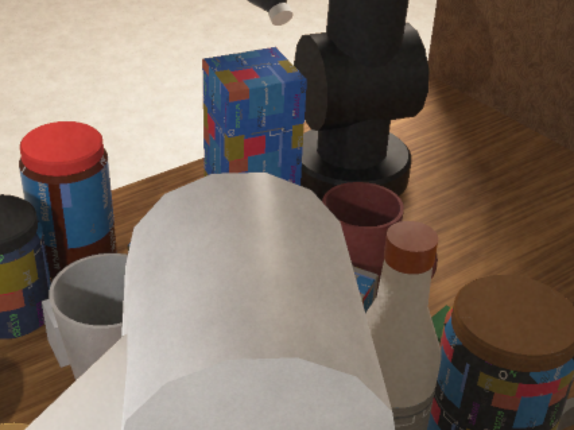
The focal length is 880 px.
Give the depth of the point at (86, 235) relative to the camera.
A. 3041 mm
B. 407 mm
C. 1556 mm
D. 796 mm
D
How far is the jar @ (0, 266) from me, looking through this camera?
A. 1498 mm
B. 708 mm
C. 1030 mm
B
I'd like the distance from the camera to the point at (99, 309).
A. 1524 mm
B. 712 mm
B
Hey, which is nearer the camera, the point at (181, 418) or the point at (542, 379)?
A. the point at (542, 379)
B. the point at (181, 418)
B
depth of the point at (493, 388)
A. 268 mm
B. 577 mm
B
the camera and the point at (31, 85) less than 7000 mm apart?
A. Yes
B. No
A
